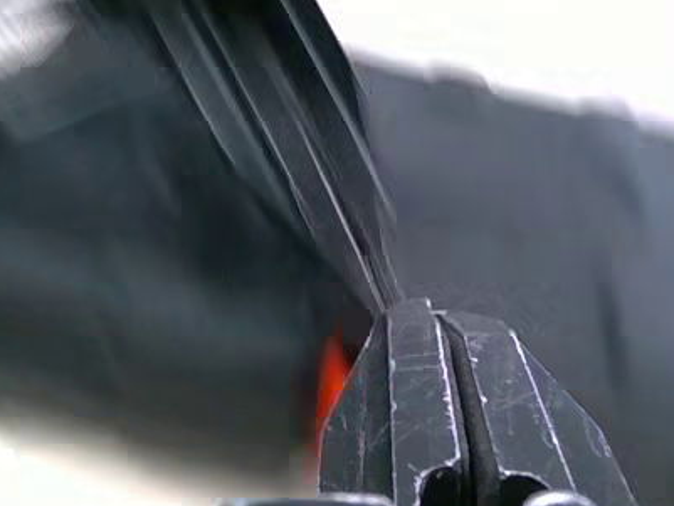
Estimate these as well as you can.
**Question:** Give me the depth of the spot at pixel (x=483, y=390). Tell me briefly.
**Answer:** 0.070 m from the camera.

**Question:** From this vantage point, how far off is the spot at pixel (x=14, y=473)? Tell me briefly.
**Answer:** Roughly 0.173 m from the viewpoint.

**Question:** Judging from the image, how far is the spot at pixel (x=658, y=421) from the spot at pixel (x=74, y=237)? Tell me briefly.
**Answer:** I get 0.158 m.

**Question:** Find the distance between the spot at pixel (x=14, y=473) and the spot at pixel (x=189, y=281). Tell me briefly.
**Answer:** 0.070 m or so.

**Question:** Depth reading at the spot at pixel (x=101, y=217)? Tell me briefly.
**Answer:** It's roughly 0.172 m from the lens.

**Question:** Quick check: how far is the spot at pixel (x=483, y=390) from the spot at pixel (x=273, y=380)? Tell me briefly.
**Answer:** Around 0.089 m.

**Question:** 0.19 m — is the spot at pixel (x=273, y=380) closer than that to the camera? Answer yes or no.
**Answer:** Yes.

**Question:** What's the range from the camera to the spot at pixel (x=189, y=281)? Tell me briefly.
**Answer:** 0.162 m, roughly.

